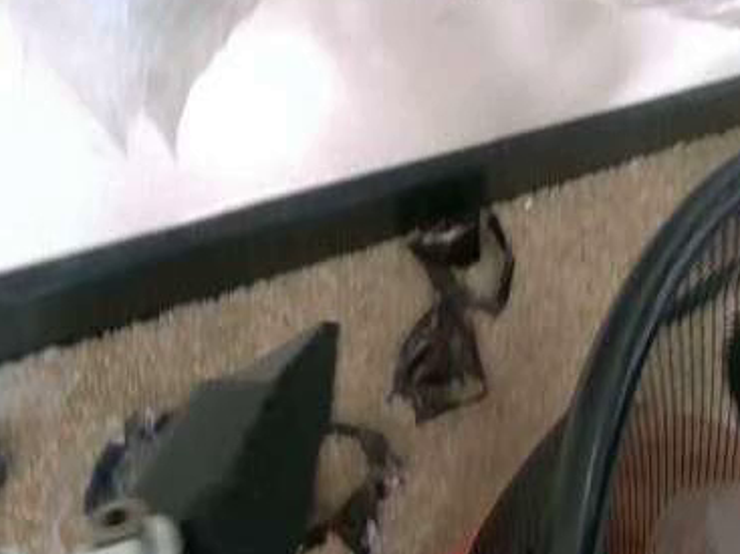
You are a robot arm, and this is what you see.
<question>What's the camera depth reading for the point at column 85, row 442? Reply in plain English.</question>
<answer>I'd say 34 cm.</answer>
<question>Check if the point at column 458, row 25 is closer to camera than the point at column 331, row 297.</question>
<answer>Yes.</answer>
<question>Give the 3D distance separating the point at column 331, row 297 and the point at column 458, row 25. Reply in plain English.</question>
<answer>The distance is about 14 cm.</answer>
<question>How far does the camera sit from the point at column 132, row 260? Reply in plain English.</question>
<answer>It's about 33 cm away.</answer>
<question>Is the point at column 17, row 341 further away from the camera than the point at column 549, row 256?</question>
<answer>No.</answer>
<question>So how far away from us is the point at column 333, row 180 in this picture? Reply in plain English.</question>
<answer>The point at column 333, row 180 sits about 36 cm away.</answer>
